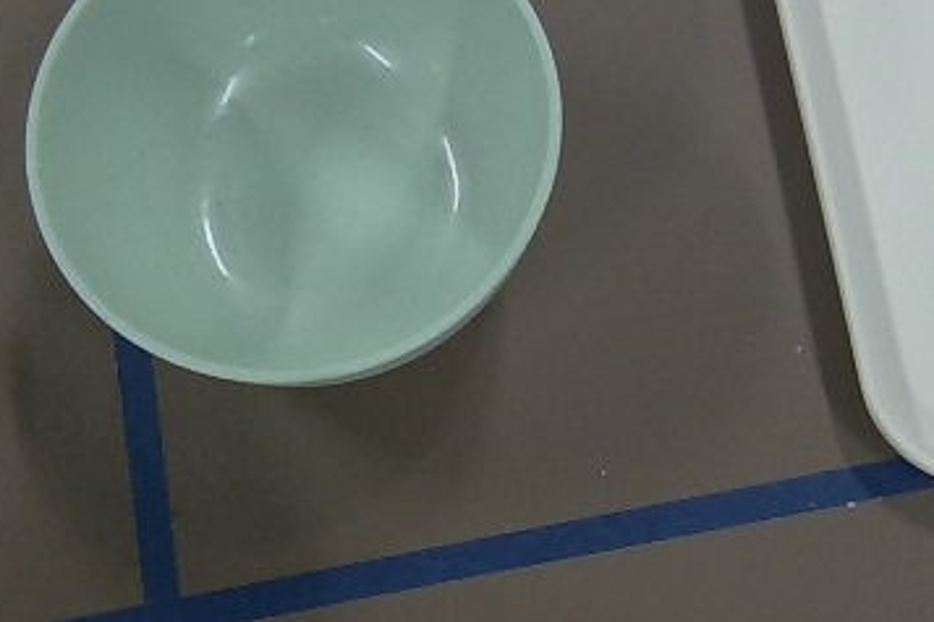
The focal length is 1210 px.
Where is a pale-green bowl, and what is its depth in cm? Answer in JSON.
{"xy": [296, 113], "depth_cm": 35.4}
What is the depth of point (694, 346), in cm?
34.4
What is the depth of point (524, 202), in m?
0.303
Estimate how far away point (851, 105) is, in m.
0.356
